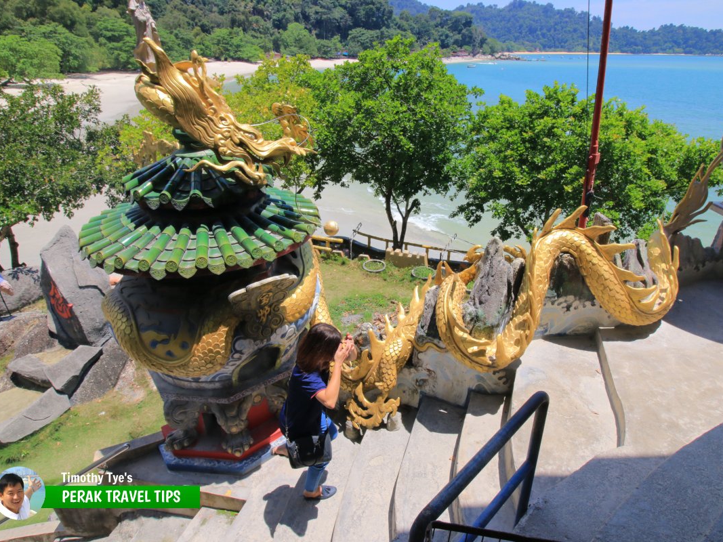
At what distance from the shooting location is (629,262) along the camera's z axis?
5933 millimetres

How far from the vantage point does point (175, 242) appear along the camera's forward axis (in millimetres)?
4304

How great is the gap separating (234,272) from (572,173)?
354 inches

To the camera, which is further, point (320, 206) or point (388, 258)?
point (320, 206)

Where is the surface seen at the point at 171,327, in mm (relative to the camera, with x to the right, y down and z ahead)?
(-1711, 511, 4550)

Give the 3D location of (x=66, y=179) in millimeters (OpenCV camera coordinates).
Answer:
(-7324, -2262, 12587)

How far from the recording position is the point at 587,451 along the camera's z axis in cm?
430

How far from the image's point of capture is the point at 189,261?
162 inches

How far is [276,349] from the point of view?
5172mm

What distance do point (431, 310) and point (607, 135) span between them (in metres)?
8.07

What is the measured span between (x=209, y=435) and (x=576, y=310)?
4.60 meters

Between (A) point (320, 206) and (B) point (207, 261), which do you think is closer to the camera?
(B) point (207, 261)

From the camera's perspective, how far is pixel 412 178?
562 inches

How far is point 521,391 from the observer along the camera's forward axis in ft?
16.6

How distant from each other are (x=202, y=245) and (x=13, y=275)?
10841mm

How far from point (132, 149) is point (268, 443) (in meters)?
10.7

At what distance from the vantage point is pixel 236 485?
212 inches

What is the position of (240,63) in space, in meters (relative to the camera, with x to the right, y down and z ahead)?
(-17.69, -30.36, 73.30)

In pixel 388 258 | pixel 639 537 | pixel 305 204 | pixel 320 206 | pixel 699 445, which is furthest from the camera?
pixel 320 206

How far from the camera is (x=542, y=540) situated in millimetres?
2142

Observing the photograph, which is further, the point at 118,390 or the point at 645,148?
the point at 645,148

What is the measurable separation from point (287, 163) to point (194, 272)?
1478mm

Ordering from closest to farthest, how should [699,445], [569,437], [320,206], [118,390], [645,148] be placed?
[699,445] → [569,437] → [118,390] → [645,148] → [320,206]
